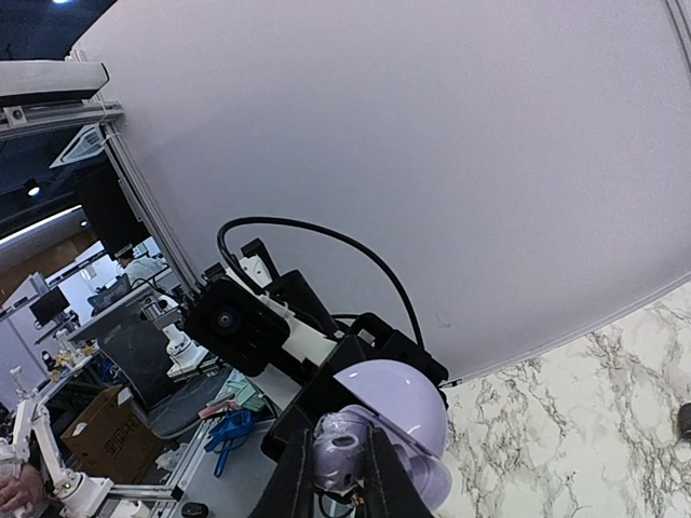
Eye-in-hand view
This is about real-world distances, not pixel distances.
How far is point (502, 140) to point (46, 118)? 69.5 centimetres.
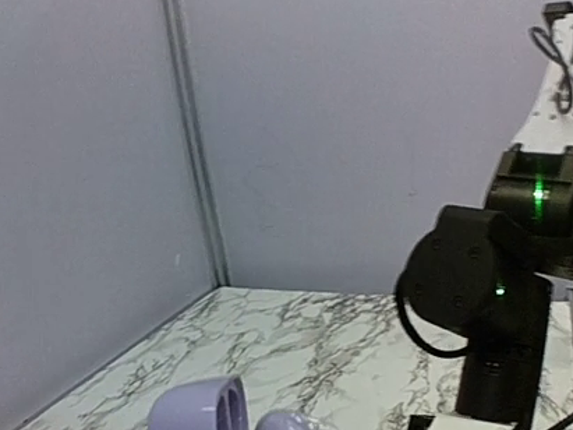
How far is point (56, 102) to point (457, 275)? 70.2 centimetres.
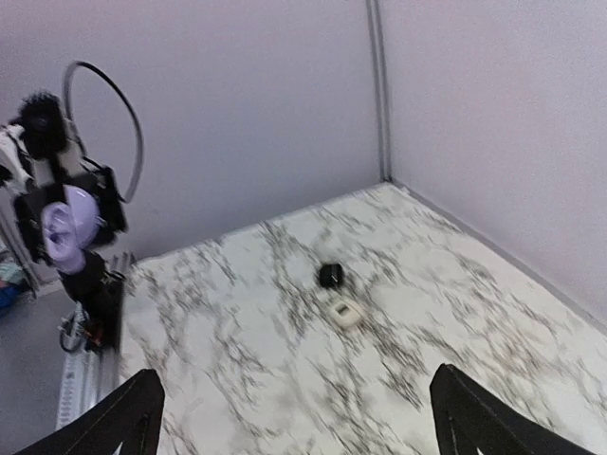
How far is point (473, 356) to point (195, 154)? 67.5 centimetres.
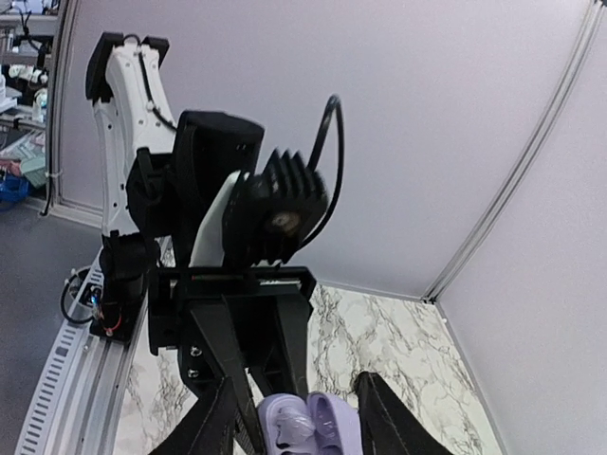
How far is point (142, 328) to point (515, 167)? 89.3 centimetres.
